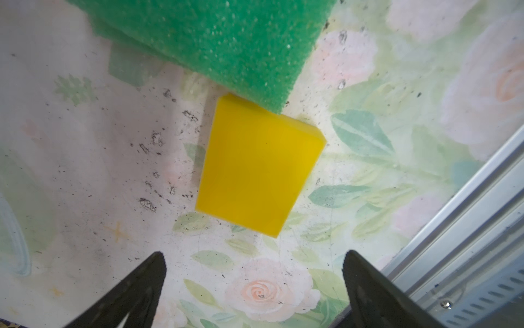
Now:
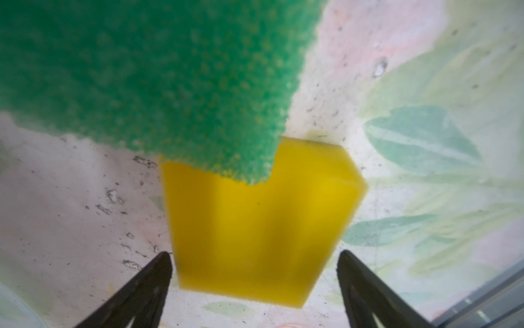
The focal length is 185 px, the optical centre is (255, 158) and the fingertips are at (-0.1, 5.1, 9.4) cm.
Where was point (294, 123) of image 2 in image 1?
[292, 107]
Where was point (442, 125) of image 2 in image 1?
[372, 124]
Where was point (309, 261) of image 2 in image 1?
[286, 196]
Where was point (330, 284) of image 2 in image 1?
[297, 240]
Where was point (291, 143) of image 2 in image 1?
[288, 118]
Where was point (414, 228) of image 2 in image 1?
[356, 196]
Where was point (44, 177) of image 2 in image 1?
[109, 114]
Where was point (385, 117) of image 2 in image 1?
[342, 113]
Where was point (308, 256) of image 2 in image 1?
[286, 191]
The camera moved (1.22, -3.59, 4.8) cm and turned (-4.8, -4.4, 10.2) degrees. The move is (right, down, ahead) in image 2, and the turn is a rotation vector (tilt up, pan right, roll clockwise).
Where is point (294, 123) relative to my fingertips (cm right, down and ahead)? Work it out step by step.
Same point in image 1: (292, 107)
Lens distortion: small
Without the rotation = (292, 107) rotated by (4.8, 4.4, -10.2) degrees = (297, 82)
Parallax in y = 82 - 123 = -41 px
Pixels from centre = 82 - 158 = -76 px
Depth = (focal length * move down - pixels from centre * move ahead) / parallax = (185 * (-3.59) - (-76) * 4.8) / (-41) = (-664.15 - (-364.8)) / (-41) = -299.35 / (-41) = 7.3 cm
Right of the camera = (x - centre x) * depth / focal length = (294 - 255) * 7.3 / 185 = 1.5 cm
Down from the camera = (y - centre y) * depth / focal length = (123 - 158) * 7.3 / 185 = -1.4 cm
Offset = (right, down, depth) - fingertips = (1.5, -1.4, 7.3) - (-0.1, 5.1, 9.4) = (1.6, -6.5, -2.1) cm
Between the fingers? no
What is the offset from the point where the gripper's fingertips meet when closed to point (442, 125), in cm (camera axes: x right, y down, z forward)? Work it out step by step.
Same point in image 1: (372, 124)
Lens distortion: small
Without the rotation = (372, 124) rotated by (4.8, 4.4, -10.2) degrees = (386, 82)
Parallax in x = 386 - 442 = -56 px
Pixels from centre = 386 - 255 = 131 px
Depth = (focal length * move right - pixels from centre * move ahead) / parallax = (185 * 1.22 - 131 * 4.8) / (-56) = (225.7 - 628.8) / (-56) = -403.1 / (-56) = 7.2 cm
Right of the camera = (x - centre x) * depth / focal length = (442 - 255) * 7.2 / 185 = 7.3 cm
Down from the camera = (y - centre y) * depth / focal length = (125 - 158) * 7.2 / 185 = -1.3 cm
Offset = (right, down, depth) - fingertips = (7.3, -1.3, 7.2) - (-0.1, 5.1, 9.4) = (7.4, -6.4, -2.2) cm
Between the fingers? no
